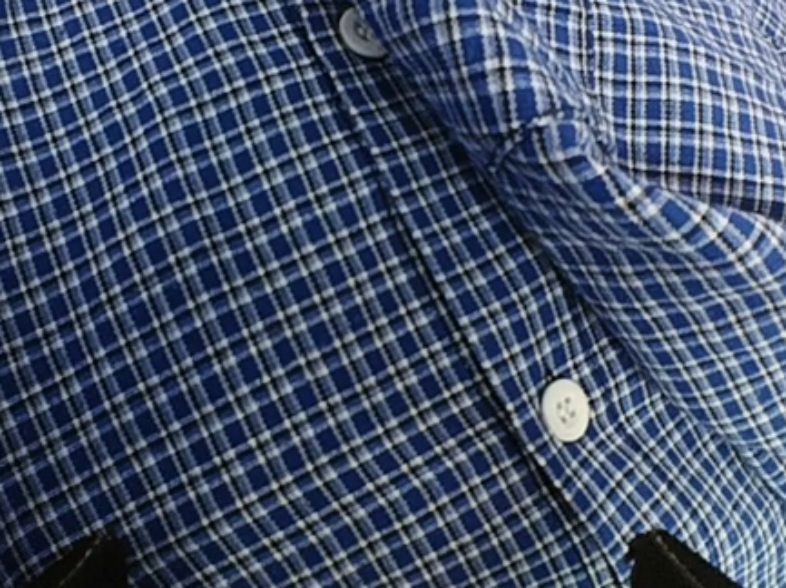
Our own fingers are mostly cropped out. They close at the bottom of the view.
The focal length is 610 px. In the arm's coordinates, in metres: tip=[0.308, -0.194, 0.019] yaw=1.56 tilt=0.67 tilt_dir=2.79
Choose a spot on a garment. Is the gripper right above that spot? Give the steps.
Garment: pixel (171, 273)
Spot straight below the gripper: (358, 555)
Offset right in the image ≈ -0.034 m
Offset up in the image ≈ 0.053 m
Image right, in the arm's axes = (cos(yaw), sin(yaw)) = (cos(1.56), sin(1.56)) = (0.011, 1.000)
Image up, in the arm's axes = (-sin(yaw), cos(yaw)) = (-1.000, 0.011)
Move = offset right × image right + offset up × image up = -0.034 × (0.011, 1.000) + 0.053 × (-1.000, 0.011) = (-0.053, -0.033) m
Target = tip + move = (0.308, -0.194) + (-0.053, -0.033) = (0.255, -0.227) m
Length of the move = √((-0.053)² + (-0.033)²) = 0.062 m
Lined up (within 0.02 m)? 0.062 ≥ 0.02, so no
